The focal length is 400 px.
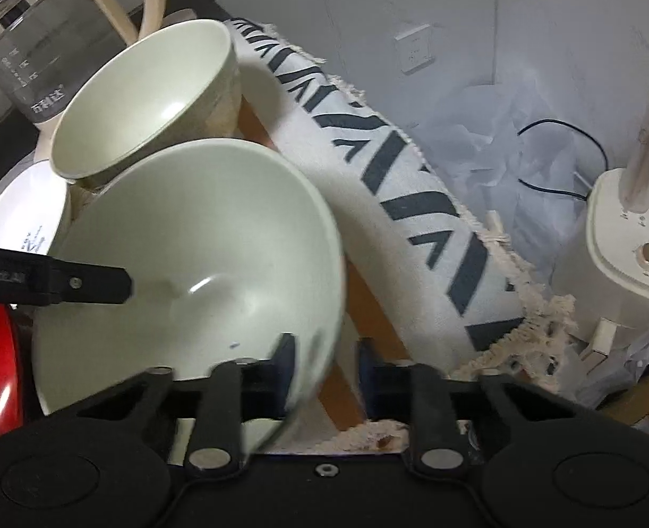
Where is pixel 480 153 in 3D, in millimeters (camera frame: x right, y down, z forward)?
(322, -227, 751)

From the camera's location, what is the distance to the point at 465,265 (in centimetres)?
19.3

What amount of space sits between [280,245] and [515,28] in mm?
831

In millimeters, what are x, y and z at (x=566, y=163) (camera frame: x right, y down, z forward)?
(530, -215, 729)

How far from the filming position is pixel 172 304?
0.195 m

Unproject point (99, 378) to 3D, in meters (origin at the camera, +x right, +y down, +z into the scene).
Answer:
(-0.107, 0.055, 0.161)

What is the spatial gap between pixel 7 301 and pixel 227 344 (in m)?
0.107

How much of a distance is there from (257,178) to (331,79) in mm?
171

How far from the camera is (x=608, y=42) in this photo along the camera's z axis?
1.557 ft

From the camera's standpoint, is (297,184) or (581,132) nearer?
(297,184)

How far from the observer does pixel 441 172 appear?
765mm

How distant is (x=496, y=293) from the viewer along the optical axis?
189mm

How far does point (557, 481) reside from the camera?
0.150 ft

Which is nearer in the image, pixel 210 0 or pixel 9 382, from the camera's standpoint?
pixel 9 382

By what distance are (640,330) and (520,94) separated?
58.4cm

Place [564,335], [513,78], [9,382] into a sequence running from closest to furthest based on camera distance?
1. [9,382]
2. [564,335]
3. [513,78]

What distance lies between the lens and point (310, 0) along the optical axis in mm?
520

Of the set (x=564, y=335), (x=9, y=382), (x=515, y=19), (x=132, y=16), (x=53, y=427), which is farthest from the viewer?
(x=515, y=19)

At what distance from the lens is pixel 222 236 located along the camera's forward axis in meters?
0.185

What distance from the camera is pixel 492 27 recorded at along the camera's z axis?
2.378ft

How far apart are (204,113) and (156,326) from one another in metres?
0.120

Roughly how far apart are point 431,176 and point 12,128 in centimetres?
54.5

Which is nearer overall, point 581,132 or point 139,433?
point 139,433
